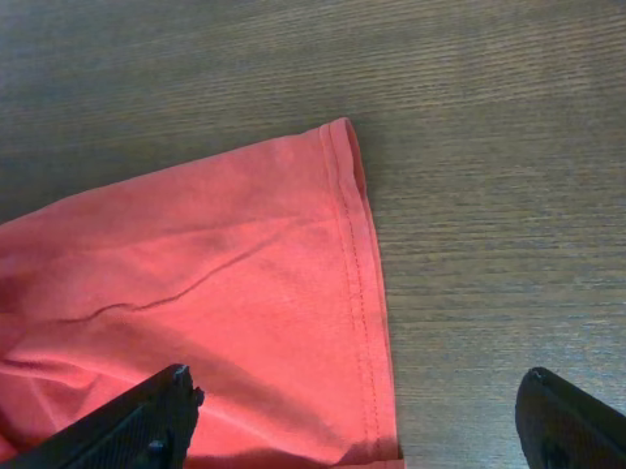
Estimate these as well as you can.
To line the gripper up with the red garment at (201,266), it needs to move 8.0 centimetres left.
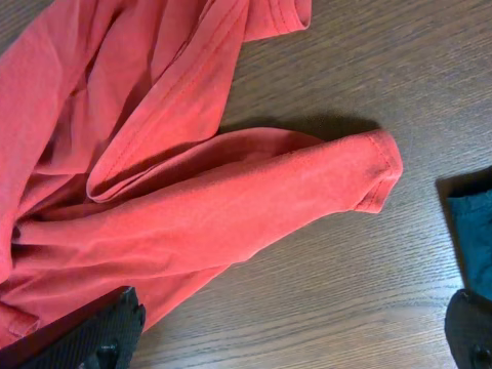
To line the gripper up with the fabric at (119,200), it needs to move 12.1 centimetres left.
